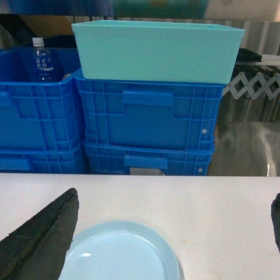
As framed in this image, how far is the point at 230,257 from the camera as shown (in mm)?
351

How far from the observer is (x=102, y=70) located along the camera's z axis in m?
0.47

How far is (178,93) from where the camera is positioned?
1.592 feet

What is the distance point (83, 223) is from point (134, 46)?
1.112ft

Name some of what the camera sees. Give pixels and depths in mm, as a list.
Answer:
- turquoise box (156, 49): 444 mm
- tray (119, 252): 363 mm

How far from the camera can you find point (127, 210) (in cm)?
44.5

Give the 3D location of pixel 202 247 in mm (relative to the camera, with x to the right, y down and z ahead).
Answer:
(100, 174, 367)

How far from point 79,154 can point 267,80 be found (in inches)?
49.63

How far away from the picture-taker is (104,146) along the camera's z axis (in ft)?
1.83

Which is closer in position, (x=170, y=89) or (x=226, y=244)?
(x=226, y=244)

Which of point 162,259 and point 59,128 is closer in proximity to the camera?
point 162,259

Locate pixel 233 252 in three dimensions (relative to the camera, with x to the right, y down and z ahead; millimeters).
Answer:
(148, 179, 358)

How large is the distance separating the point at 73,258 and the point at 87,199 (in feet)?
0.43

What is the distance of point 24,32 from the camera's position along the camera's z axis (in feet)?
4.26

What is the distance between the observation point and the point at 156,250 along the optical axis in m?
0.36

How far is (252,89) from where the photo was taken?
1373 mm

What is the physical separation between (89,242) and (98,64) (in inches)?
12.86

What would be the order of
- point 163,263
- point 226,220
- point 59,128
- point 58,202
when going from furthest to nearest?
1. point 59,128
2. point 226,220
3. point 163,263
4. point 58,202
